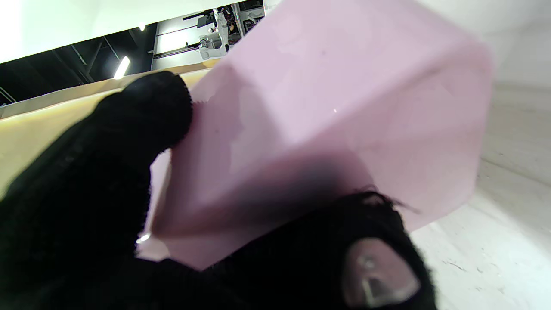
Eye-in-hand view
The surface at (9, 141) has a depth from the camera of 82.4 cm.
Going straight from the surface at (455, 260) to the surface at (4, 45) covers 168.9 cm.
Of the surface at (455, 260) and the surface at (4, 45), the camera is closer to the surface at (455, 260).
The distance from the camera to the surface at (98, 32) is 107.3 cm.
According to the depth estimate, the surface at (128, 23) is 106.9 cm from the camera.
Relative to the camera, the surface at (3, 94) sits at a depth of 245.0 cm.
